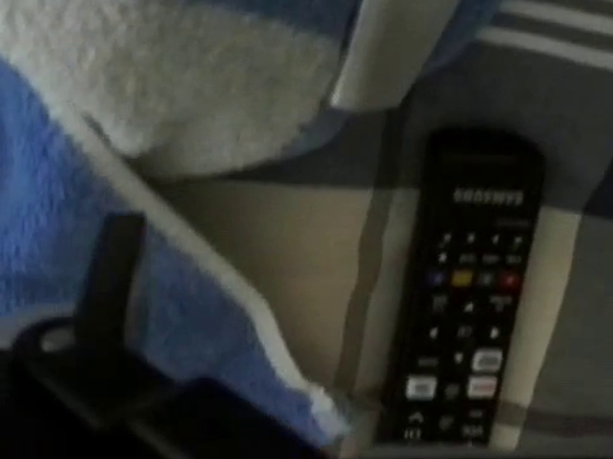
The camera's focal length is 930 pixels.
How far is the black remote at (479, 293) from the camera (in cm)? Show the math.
True span ≈ 4.1 cm
Endpoints: (405, 281), (520, 301)
Apparent span = sqrt((520 - 405)^2 + (301 - 281)^2) = 117 px
Distance from the camera = focal length * true span / apparent span = 930 * 4.1 / 117 = 32.6 cm
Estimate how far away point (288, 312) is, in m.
0.311
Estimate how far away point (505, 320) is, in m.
0.319
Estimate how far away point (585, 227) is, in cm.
32.0
